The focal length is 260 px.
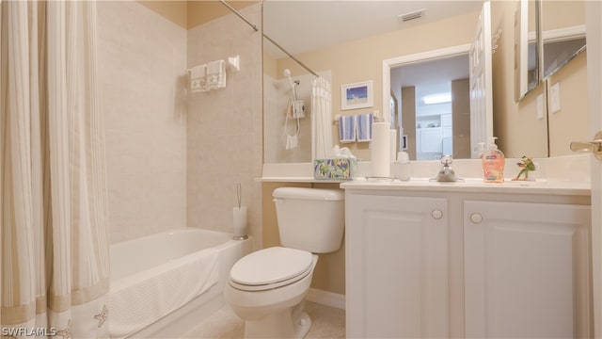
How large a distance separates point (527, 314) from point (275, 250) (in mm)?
1056

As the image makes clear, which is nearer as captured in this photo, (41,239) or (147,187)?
(41,239)

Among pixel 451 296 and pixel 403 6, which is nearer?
pixel 451 296

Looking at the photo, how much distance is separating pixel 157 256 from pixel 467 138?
7.26 feet

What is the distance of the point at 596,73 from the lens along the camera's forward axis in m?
0.65

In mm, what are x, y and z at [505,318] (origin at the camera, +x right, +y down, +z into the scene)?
(651, 474, 841)

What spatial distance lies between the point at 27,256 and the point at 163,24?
81.1 inches

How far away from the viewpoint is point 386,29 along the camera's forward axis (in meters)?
1.60

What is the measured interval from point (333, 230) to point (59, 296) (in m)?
1.16

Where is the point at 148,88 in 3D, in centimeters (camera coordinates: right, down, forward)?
(-116, -62, 200)

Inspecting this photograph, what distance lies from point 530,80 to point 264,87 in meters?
1.55

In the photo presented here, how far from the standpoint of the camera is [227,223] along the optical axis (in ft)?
6.92

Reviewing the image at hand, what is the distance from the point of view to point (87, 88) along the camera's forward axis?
2.68 ft

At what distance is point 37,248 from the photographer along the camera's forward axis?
2.31ft

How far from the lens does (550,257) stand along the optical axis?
79cm

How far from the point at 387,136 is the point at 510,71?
26.1 inches

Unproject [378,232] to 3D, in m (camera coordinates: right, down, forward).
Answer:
(0.30, 0.24, 1.02)

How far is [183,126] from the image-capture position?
2.29 metres

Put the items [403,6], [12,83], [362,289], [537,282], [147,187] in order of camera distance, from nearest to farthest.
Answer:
1. [12,83]
2. [537,282]
3. [362,289]
4. [403,6]
5. [147,187]

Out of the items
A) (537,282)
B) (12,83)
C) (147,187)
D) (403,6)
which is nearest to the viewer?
(12,83)

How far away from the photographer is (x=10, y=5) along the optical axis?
0.65 meters

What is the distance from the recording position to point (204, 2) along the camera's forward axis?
7.36 feet

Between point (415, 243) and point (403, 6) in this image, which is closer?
point (415, 243)
